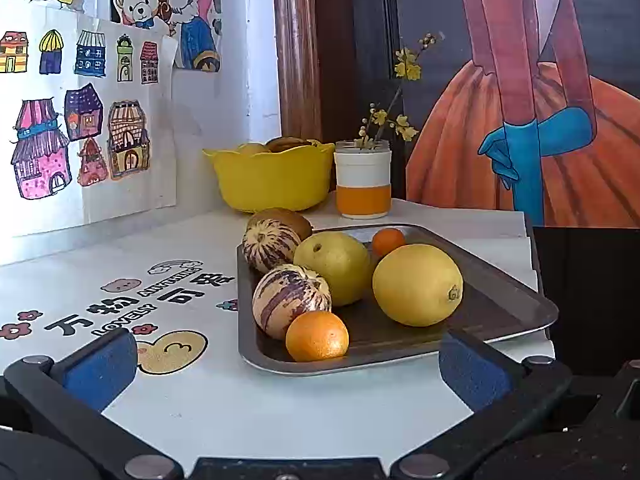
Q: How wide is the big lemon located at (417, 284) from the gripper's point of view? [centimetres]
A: Approx. 5.3 cm
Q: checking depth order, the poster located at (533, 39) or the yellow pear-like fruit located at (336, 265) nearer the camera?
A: The yellow pear-like fruit
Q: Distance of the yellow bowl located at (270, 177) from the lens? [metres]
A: Approx. 0.618 m
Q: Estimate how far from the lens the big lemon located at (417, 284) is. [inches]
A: Approx. 10.4 in
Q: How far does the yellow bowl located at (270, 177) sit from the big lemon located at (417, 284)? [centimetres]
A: Approx. 37.9 cm
